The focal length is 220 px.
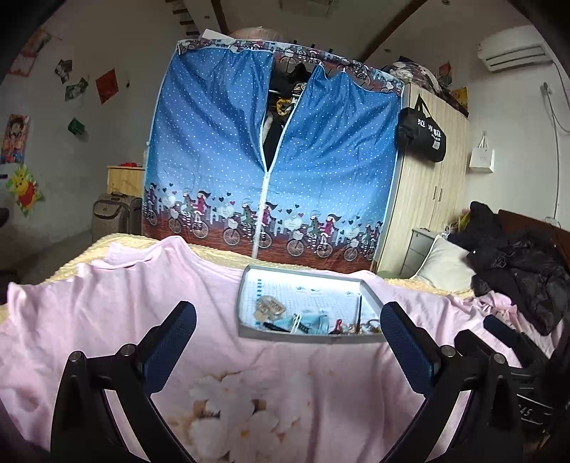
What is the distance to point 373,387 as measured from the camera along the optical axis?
0.904 ft

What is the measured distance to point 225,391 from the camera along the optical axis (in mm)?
210

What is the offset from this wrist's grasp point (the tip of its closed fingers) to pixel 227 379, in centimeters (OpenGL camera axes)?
(-7.7, -14.8, -10.7)

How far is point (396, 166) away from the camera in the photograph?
1237 millimetres

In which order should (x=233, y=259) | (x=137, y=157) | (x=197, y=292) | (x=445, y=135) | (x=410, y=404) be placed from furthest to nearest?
(x=137, y=157) → (x=445, y=135) → (x=233, y=259) → (x=197, y=292) → (x=410, y=404)

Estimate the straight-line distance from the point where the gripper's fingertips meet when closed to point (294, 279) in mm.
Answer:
480

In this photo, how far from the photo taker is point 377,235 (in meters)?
1.34

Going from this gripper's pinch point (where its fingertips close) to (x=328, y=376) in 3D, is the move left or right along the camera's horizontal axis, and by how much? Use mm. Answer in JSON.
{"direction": "right", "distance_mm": 68}

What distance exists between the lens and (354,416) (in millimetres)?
211

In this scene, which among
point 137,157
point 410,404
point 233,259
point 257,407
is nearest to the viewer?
point 257,407

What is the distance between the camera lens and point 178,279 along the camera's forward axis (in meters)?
0.44

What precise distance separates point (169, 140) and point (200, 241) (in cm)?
63.5

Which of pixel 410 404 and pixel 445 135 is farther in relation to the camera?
pixel 445 135

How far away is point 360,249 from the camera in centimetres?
131.8

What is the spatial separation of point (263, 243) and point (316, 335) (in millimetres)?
892

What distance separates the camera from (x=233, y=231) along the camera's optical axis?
1203mm

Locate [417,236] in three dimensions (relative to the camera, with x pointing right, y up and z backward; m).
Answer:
(0.895, 0.025, -1.299)

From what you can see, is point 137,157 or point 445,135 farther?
point 137,157

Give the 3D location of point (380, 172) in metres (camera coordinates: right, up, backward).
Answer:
(0.559, 0.401, -1.174)

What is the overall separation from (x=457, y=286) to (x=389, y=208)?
0.70m

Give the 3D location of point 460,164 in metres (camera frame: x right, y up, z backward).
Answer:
(1.377, 0.598, -1.243)

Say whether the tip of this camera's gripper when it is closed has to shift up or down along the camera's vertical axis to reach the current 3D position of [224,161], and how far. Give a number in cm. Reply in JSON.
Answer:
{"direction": "up", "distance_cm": 45.9}

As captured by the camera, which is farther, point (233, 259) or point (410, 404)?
point (233, 259)

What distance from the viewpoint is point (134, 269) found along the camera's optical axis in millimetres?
399

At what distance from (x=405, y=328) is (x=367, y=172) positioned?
1.24 m

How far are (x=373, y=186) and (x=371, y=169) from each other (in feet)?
0.34

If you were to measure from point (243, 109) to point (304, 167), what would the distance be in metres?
0.47
